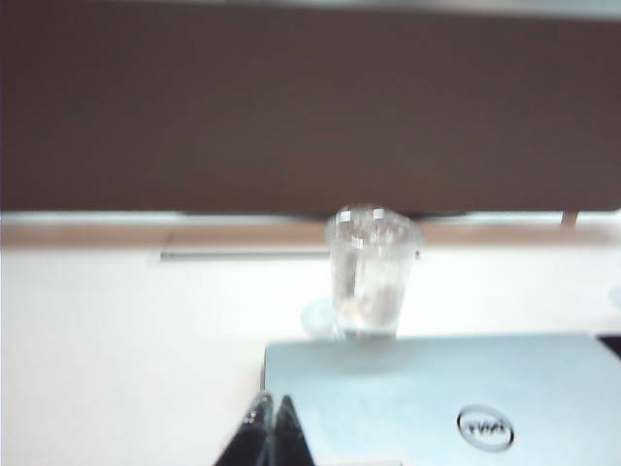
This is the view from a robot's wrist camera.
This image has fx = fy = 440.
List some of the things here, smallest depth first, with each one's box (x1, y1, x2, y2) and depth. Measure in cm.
1. silver laptop: [264, 335, 621, 466], 35.6 cm
2. clear plastic cup: [325, 204, 423, 339], 38.7 cm
3. dark brown panel: [2, 0, 621, 213], 64.2 cm

